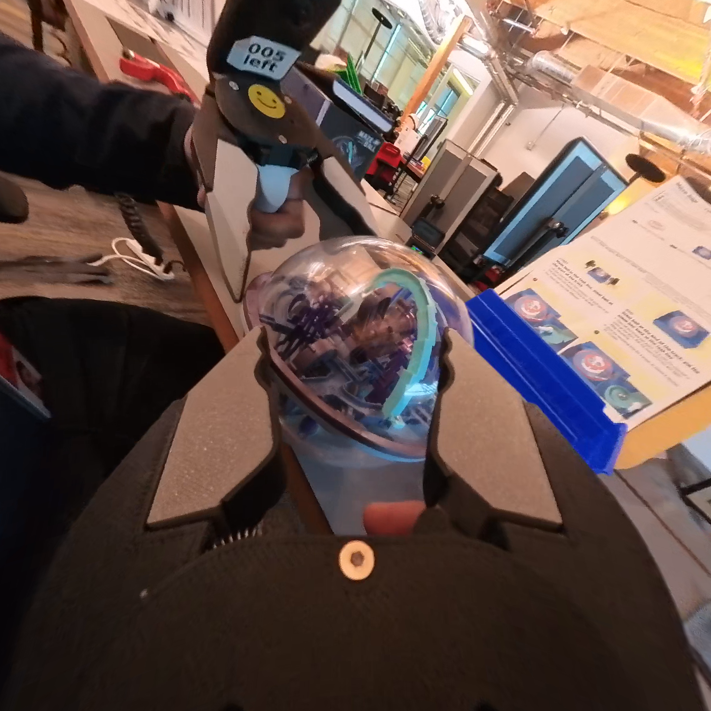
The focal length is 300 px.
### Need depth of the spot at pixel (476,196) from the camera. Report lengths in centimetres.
93.1 centimetres

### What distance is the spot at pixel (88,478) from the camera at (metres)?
0.281 metres

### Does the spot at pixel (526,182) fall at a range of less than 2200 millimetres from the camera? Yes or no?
No

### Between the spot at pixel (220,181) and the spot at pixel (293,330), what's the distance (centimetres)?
10.8 centimetres

